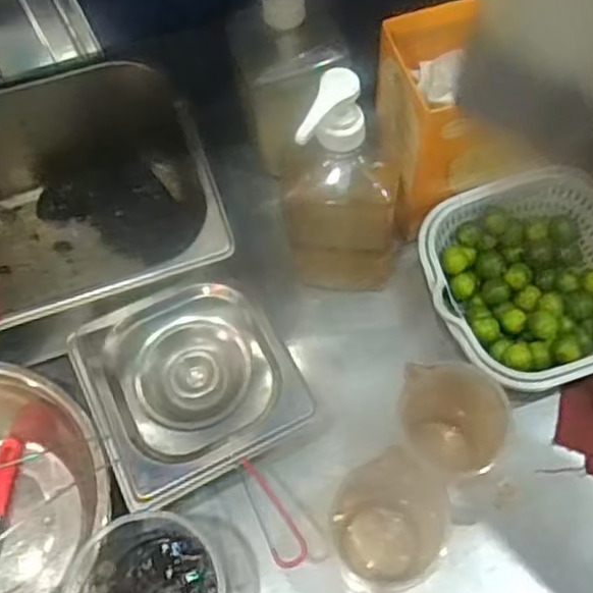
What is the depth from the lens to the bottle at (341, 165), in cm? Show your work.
Edge pixels: (330, 68), (348, 291)
Physical span across the view ≈ 21.1 cm
Span in the image = √((348 − 330)² + (291 − 68)²) = 224 px
Focal length ≈ 740 px
Distance from the camera = focal length × physical span ÷ span in the image = 740 × 21.1 ÷ 224 = 69.7 cm
